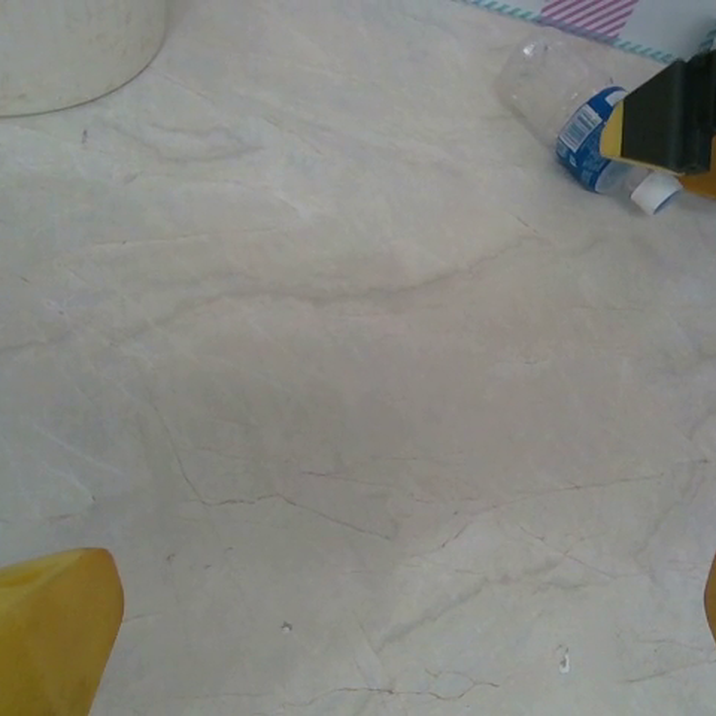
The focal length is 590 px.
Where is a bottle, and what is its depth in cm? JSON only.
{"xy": [563, 97], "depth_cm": 43.1}
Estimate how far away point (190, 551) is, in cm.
26.5
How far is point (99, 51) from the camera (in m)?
0.345
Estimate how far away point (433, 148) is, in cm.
43.3
